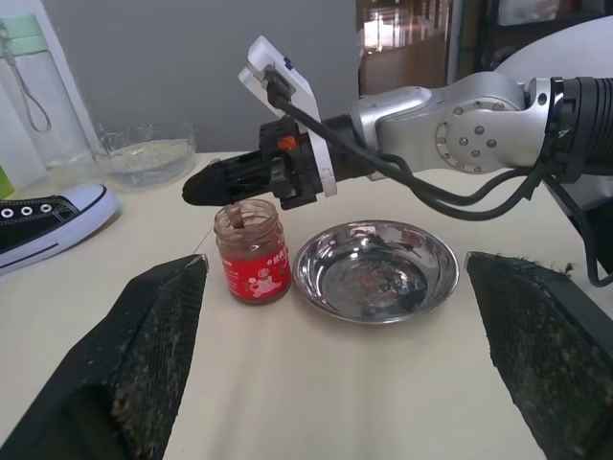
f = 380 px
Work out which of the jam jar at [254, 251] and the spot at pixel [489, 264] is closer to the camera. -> the spot at pixel [489, 264]
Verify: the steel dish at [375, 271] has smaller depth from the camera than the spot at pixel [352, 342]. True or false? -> false
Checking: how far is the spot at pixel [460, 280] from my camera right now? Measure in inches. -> I'd say 12.8 inches.
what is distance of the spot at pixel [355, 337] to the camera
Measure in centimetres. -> Somewhere near 28.9 centimetres.
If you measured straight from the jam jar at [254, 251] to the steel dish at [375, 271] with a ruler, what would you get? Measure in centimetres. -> 11.3 centimetres or so.
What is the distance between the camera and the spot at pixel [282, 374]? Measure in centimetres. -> The camera is 27.1 centimetres from the spot at pixel [282, 374].
